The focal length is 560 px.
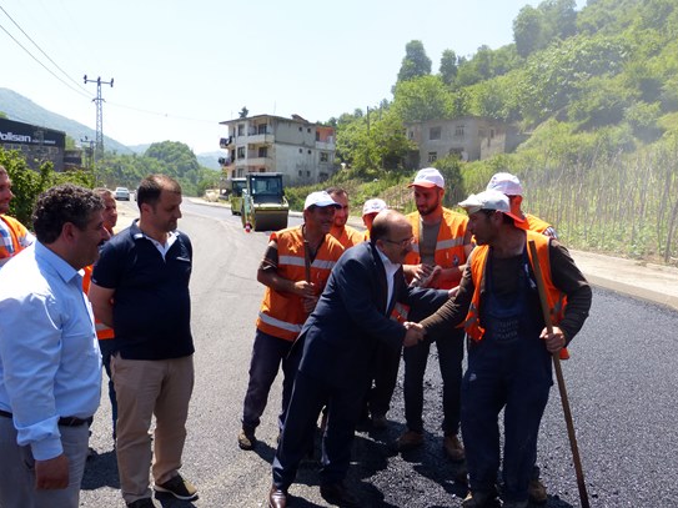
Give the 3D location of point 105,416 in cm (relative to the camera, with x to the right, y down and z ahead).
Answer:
(-180, 125, 439)

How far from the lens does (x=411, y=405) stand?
3.91 m

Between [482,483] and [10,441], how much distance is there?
2.31m

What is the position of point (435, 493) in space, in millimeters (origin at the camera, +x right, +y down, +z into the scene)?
(569, 1415, 3318)

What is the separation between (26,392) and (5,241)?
1851mm

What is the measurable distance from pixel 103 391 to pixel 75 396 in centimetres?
306

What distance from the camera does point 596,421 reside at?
438 centimetres

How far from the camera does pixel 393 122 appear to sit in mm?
54139

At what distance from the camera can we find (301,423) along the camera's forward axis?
3.15 metres

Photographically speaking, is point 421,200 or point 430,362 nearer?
point 421,200

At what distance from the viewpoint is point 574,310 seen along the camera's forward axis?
9.79ft

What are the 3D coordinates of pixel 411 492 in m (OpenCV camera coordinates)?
(0.43, 1.41, 3.32)

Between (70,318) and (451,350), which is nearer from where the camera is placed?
(70,318)

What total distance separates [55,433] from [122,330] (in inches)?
44.8

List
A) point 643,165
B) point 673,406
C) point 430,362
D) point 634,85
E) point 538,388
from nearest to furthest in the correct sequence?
point 538,388 → point 673,406 → point 430,362 → point 643,165 → point 634,85

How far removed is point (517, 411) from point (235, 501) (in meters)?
1.66

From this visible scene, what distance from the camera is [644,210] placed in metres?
14.5

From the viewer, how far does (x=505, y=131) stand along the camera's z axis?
54.2 metres

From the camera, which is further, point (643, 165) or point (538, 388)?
point (643, 165)

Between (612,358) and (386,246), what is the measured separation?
4193 millimetres

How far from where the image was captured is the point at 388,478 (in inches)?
138

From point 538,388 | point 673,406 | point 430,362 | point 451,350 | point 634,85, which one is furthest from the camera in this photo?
point 634,85

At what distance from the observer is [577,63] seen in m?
68.1
